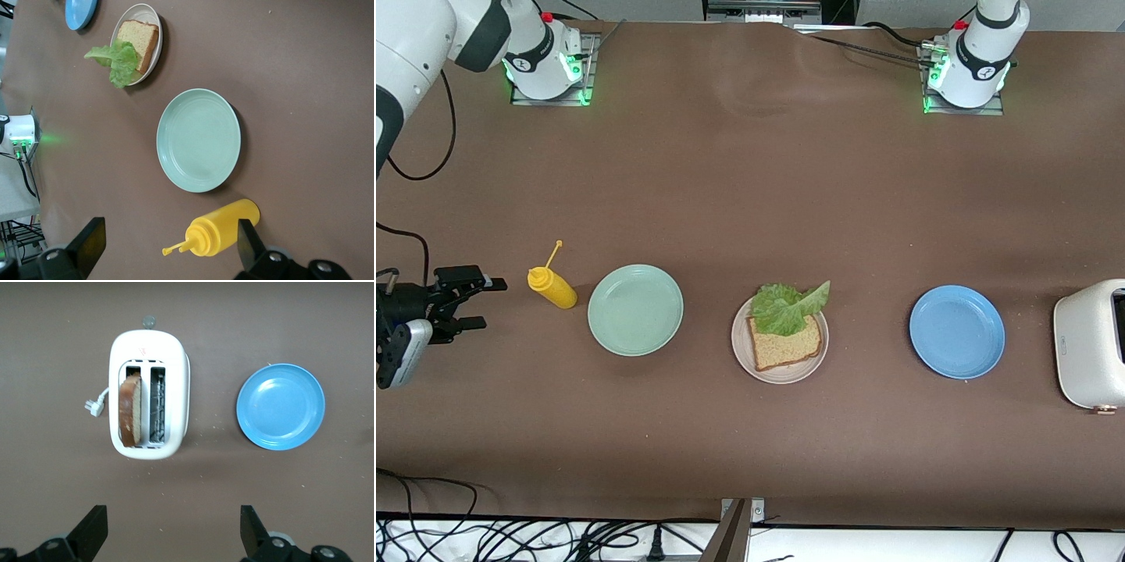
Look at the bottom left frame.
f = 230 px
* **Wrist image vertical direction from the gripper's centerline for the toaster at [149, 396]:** Up
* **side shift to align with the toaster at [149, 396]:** 0.057 m left
